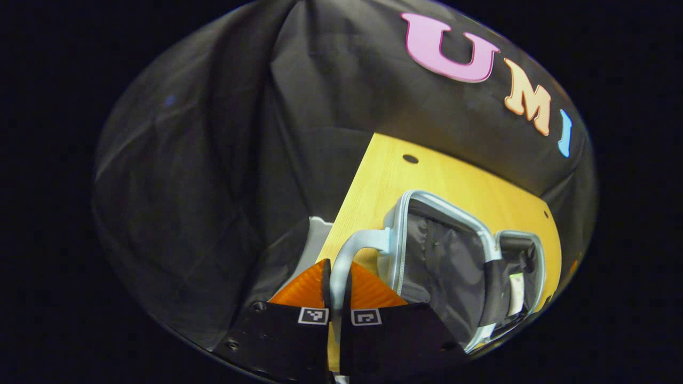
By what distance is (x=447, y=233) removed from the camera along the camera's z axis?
0.861ft

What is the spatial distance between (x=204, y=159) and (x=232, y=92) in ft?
0.730

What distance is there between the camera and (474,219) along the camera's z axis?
0.791 feet

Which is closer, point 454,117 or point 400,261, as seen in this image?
point 400,261

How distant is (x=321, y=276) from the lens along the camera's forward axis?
0.106 meters

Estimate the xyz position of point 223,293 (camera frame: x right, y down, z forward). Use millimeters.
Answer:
(-375, 360, 362)

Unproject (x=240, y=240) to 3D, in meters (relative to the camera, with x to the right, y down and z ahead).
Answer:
(-0.330, 0.173, 0.479)

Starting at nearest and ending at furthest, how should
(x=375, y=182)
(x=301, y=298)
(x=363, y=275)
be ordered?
1. (x=301, y=298)
2. (x=363, y=275)
3. (x=375, y=182)

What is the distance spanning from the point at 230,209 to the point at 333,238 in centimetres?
34.5

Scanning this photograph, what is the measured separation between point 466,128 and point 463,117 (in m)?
0.053

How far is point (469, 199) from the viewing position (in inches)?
15.40

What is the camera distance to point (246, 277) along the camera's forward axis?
1.589 feet

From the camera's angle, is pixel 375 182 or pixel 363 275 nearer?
pixel 363 275

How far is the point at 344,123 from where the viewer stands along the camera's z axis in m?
0.583

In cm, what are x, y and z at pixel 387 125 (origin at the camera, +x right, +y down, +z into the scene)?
(16.7, -28.3, 55.1)

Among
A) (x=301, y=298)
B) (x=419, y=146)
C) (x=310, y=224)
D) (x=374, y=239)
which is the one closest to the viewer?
(x=301, y=298)

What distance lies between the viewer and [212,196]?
0.356 meters

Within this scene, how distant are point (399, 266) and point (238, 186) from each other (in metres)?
0.494

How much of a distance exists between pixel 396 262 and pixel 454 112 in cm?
58.2

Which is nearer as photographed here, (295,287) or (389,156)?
(295,287)

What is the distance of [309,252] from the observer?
0.861m

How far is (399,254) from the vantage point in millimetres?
154

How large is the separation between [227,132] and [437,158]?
0.681 m
